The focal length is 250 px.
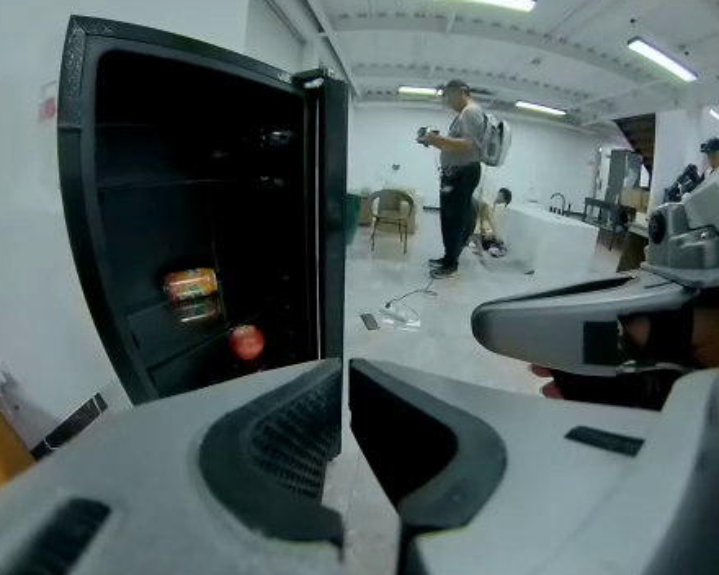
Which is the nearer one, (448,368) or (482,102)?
(448,368)

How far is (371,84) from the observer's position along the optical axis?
3787mm

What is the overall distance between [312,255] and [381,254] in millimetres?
2201

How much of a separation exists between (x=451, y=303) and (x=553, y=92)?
473.8 cm

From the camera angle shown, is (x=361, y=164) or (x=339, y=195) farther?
(x=361, y=164)

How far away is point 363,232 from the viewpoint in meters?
3.393

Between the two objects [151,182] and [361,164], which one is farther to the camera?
[361,164]

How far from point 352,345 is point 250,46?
7.920ft

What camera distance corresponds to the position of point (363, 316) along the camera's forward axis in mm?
1569

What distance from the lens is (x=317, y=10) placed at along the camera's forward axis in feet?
5.267

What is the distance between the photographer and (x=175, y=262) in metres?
0.502

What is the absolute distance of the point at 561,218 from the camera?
7.560ft

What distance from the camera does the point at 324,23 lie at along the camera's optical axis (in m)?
1.854

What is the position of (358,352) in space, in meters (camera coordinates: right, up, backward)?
(-0.003, -0.333, -1.280)

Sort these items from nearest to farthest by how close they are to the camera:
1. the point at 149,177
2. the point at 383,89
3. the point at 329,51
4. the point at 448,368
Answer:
the point at 149,177 → the point at 448,368 → the point at 329,51 → the point at 383,89

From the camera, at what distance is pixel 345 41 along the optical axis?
8.127ft

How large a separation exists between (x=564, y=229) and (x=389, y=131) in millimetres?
3851

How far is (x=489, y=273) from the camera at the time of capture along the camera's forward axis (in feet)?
7.356

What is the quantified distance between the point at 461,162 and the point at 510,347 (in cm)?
200.4

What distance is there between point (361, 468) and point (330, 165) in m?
0.906

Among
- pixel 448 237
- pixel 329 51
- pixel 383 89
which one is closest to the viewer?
pixel 448 237

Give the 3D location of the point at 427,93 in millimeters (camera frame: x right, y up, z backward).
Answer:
(1409, 3729, -3846)

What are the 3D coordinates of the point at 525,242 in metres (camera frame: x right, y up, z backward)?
(1.838, 0.431, -2.438)
